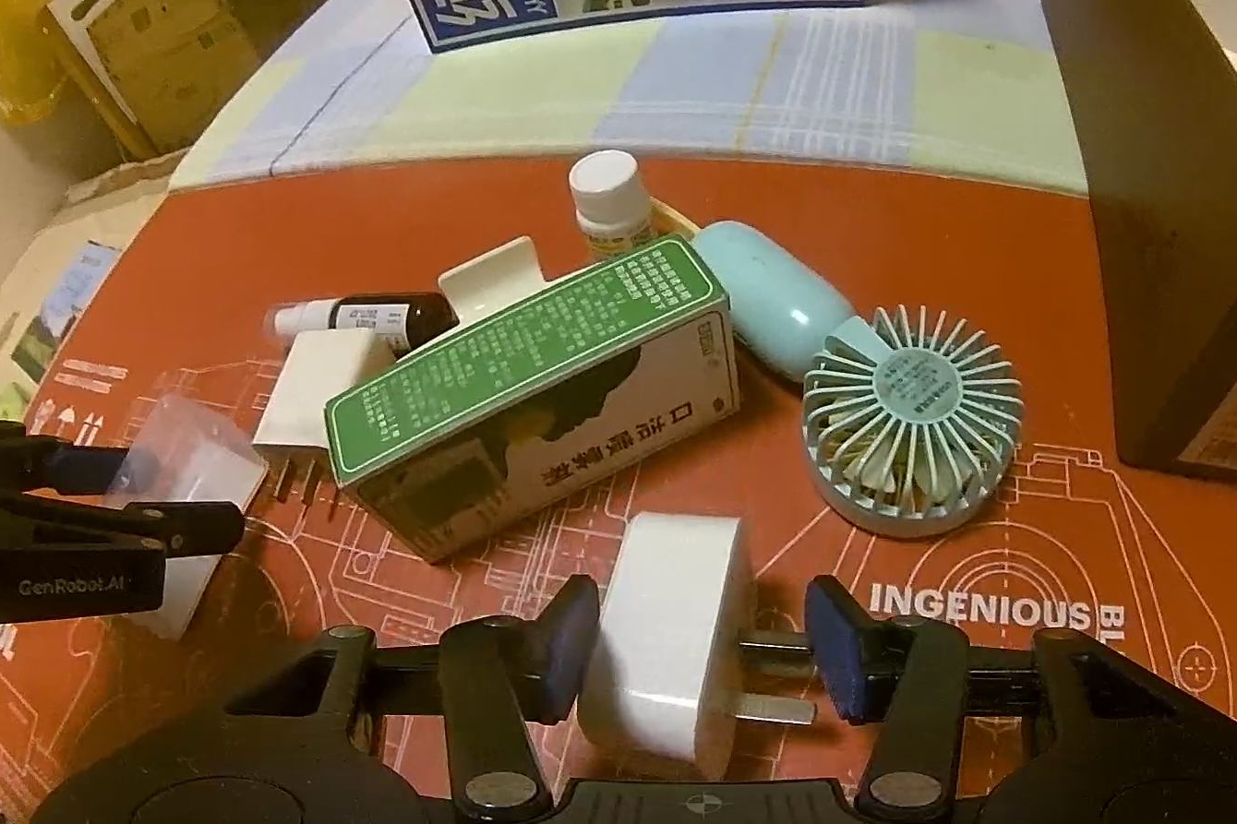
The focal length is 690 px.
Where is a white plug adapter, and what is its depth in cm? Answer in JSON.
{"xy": [666, 617], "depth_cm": 12.3}
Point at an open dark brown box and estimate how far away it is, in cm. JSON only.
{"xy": [1211, 202], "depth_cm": 13.5}
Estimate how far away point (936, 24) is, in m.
0.334
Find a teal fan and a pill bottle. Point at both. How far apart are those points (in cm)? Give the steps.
Teal fan: pixel (906, 423), depth ≈ 17.5 cm
Pill bottle: pixel (606, 193), depth ≈ 22.3 cm
Gap across the image ≈ 11.5 cm
Depth gap = 22.3 − 17.5 = 4.8 cm
Straight-line distance = √(gap across the image² + depth gap²) = √(11.5² + 4.8²) = 12.5 cm
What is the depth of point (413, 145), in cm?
32.8
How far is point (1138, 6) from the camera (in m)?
0.176
